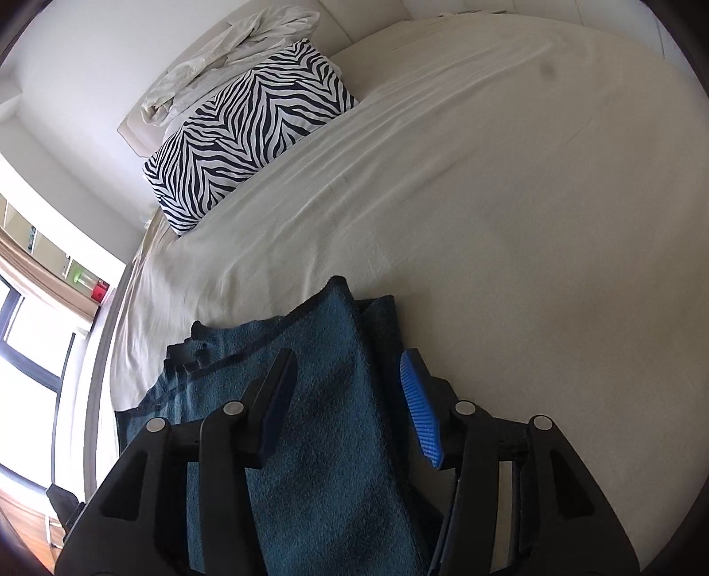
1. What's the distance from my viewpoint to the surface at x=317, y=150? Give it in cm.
41.9 centimeters.
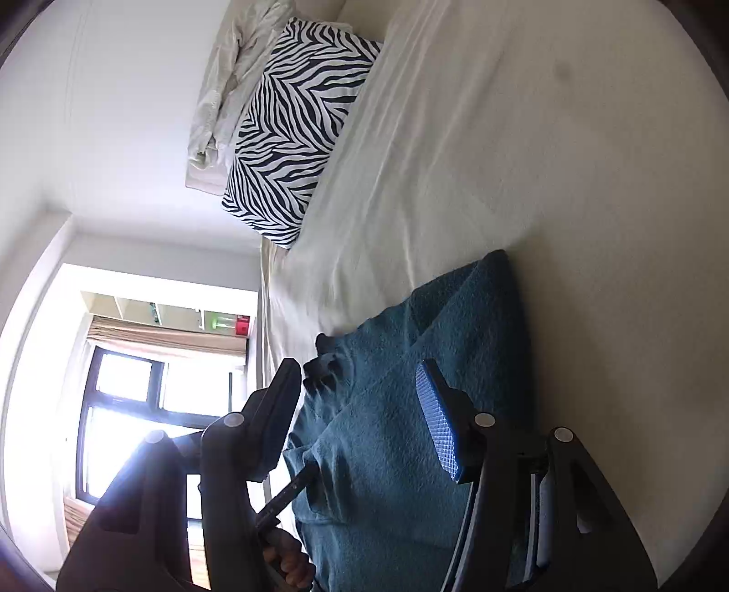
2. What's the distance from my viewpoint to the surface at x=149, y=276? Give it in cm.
175.8 centimeters.
